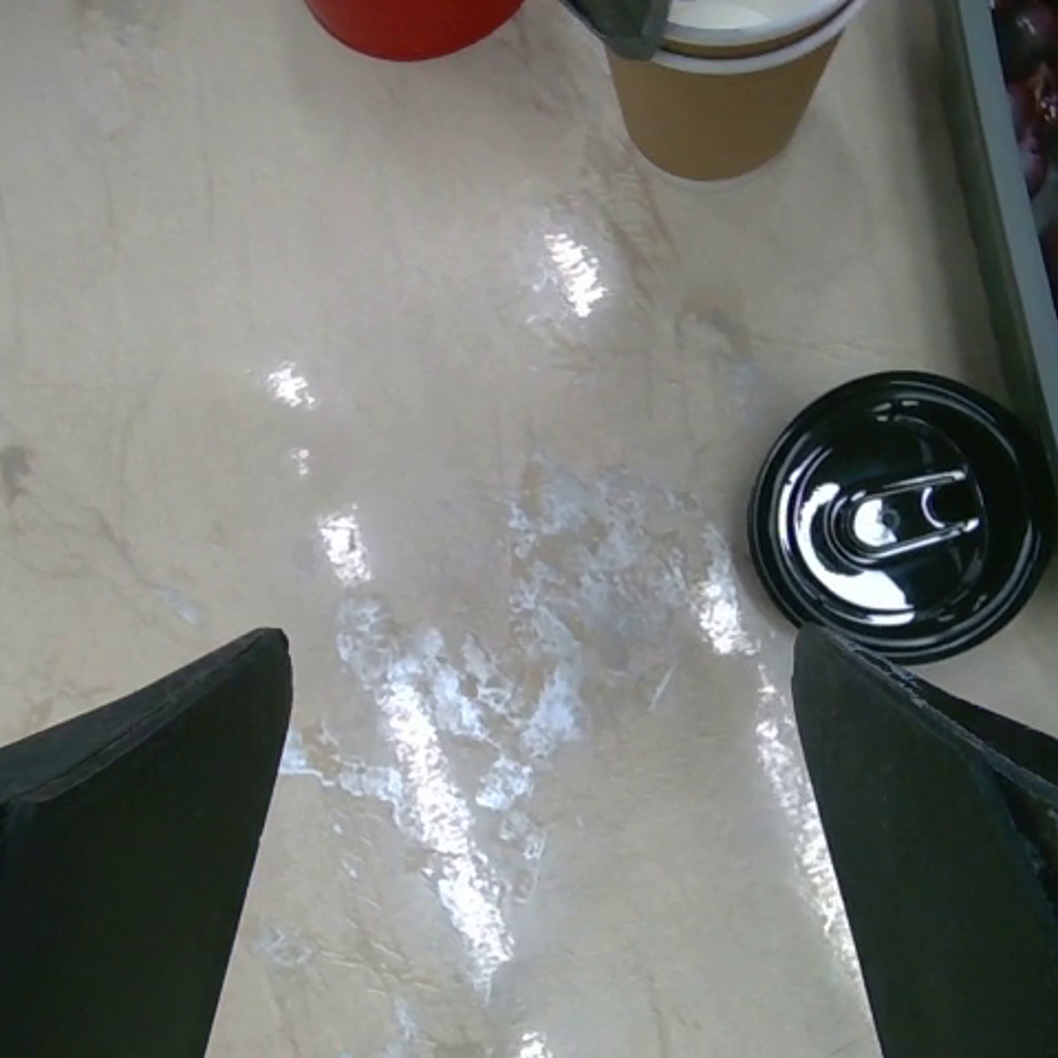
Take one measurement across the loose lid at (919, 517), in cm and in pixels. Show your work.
Real size ≈ 8.3 cm
Endpoints: (750, 517), (1032, 517)
Size in pixels = 1032 - 750 = 282 px
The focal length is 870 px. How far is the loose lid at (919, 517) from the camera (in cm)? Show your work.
Depth = focal length * real size / size in pixels = 870 * 8.3 / 282 = 25.6 cm
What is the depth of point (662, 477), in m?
0.31
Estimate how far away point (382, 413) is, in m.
0.33
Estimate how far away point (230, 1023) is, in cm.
30.9
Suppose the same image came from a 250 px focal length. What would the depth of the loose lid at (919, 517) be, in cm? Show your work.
Depth = focal length * real size / size in pixels = 250 * 8.3 / 282 = 7.4 cm
